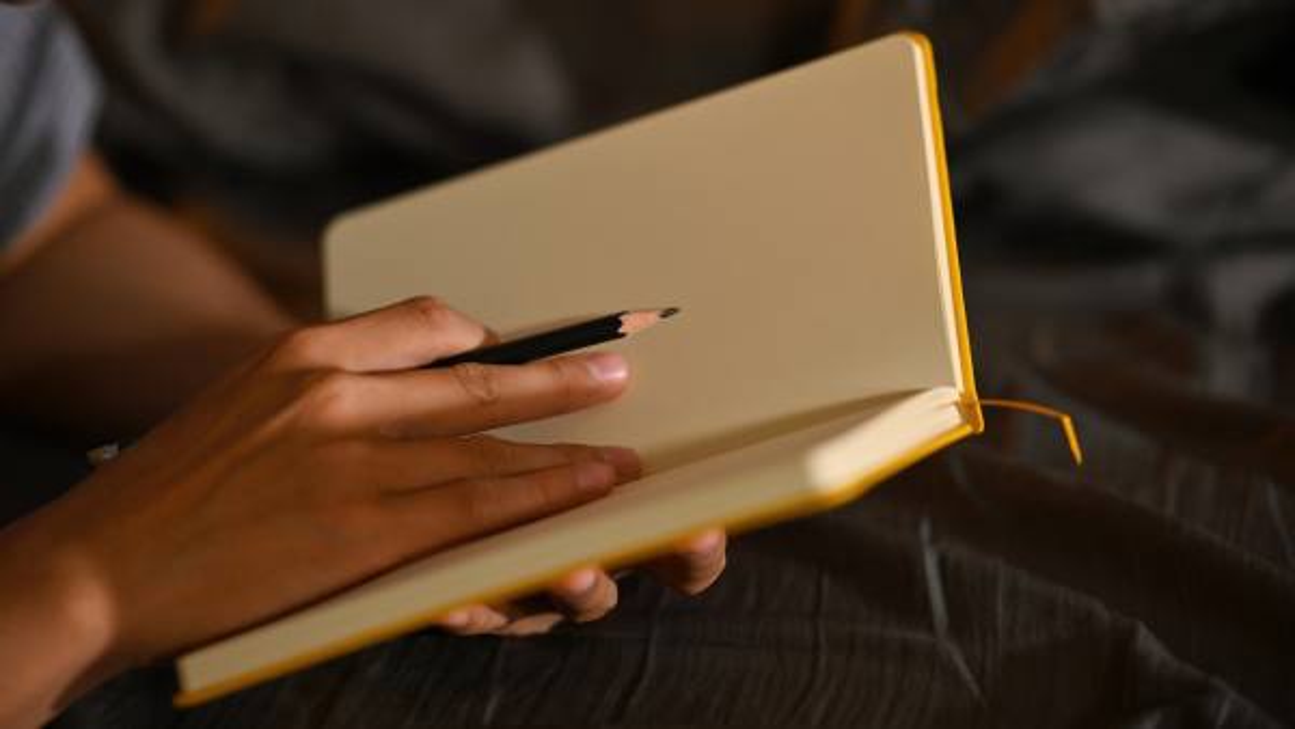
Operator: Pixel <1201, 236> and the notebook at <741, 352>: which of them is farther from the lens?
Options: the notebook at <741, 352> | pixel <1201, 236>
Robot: pixel <1201, 236>
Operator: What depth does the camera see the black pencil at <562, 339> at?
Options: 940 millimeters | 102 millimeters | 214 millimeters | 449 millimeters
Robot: 449 millimeters
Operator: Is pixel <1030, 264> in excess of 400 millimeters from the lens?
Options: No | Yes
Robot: Yes
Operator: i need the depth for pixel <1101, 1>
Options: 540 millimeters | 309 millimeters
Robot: 540 millimeters
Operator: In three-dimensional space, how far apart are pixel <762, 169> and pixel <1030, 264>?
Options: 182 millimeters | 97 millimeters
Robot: 182 millimeters
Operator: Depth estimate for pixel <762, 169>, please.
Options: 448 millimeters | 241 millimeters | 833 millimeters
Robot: 448 millimeters
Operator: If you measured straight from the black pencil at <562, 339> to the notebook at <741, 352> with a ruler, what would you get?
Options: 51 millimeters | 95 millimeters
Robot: 51 millimeters
